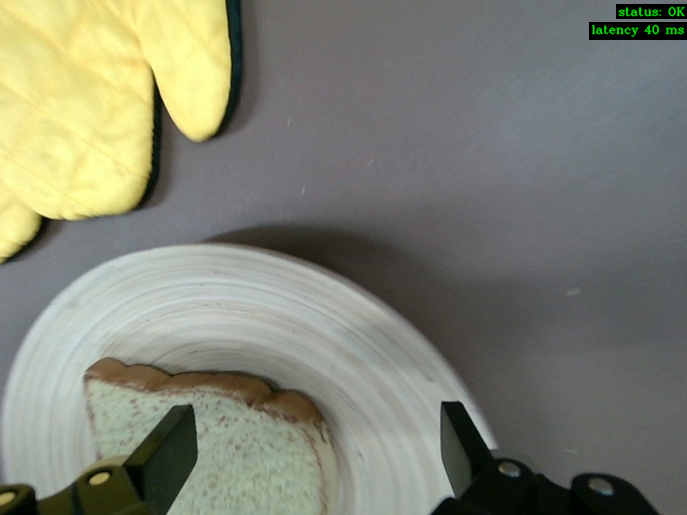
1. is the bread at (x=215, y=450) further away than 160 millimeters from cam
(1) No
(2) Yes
(2)
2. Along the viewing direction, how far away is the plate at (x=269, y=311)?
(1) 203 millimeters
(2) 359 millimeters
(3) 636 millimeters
(1)
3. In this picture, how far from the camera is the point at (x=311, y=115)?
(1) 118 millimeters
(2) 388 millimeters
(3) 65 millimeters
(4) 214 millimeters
(4)
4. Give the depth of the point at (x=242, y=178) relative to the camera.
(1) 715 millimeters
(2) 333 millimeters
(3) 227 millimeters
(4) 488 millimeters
(3)
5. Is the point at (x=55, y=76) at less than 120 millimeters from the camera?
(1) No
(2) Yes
(1)
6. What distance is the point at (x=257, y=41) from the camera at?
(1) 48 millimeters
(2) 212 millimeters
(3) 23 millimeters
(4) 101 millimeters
(2)
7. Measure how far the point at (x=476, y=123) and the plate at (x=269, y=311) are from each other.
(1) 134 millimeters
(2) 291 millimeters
(1)
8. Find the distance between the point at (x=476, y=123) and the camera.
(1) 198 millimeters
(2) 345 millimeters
(1)
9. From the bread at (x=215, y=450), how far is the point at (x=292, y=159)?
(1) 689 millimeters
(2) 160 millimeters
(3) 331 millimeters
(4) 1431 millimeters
(2)
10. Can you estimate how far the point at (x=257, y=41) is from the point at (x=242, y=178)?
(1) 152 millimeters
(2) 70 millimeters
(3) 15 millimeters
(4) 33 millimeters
(2)
